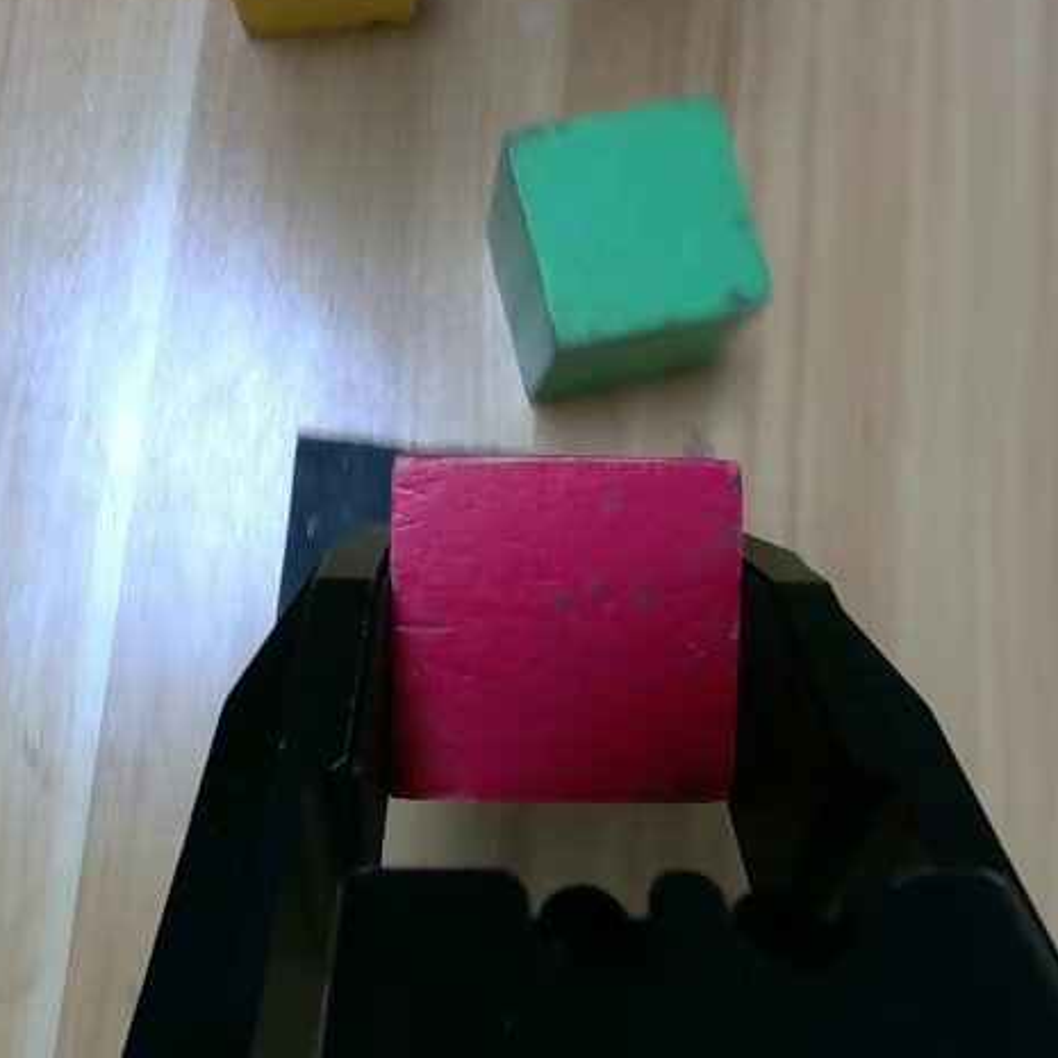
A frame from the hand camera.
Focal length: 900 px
Do you know how wide the red block seen at (563,626) is? Report lengths in centimeters. Leave out the unit.
Answer:
4.0
How far from the green block seen at (629,240) is the red block seen at (563,626)? Report lengths in centimeters. Leave out the unit.
Answer:
8.6
